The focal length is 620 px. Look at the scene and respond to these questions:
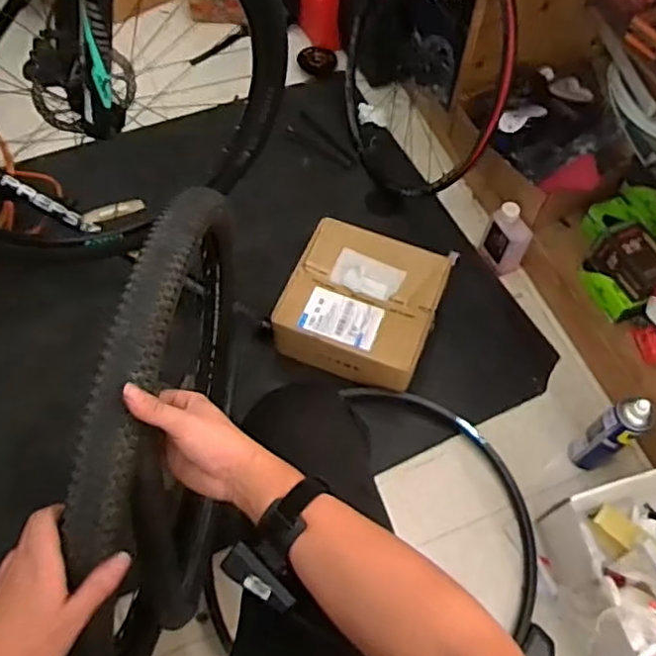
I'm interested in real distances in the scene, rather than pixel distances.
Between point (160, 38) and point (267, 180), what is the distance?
73.5cm

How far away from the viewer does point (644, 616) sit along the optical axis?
101.3 cm

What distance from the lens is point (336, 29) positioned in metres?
1.720

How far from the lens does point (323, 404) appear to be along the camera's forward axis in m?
0.639

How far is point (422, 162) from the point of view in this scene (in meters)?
1.356

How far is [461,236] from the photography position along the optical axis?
55.31 inches

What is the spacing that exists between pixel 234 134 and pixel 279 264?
15.59 inches

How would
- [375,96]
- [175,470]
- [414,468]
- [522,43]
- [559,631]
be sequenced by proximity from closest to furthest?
[175,470]
[559,631]
[414,468]
[522,43]
[375,96]

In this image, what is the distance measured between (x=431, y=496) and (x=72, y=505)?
75.9cm

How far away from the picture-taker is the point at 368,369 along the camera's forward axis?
115.0 cm

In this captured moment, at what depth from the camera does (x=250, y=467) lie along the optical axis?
0.519 m

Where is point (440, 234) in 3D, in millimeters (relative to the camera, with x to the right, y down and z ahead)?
(257, -211, 1410)

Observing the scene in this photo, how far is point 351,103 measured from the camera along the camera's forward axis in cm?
156.1

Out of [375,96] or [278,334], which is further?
[375,96]

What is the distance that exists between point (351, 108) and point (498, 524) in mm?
1037

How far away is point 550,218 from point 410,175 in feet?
1.185

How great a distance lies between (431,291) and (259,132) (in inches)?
17.27

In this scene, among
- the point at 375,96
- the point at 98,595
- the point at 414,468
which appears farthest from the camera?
the point at 375,96

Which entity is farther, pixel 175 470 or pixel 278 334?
pixel 278 334

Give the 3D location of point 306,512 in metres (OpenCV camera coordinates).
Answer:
(-0.017, 0.145, 0.489)

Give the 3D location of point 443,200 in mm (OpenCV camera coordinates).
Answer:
(272, -300, 1458)

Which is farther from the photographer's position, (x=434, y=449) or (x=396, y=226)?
(x=396, y=226)

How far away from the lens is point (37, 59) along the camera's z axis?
0.917m
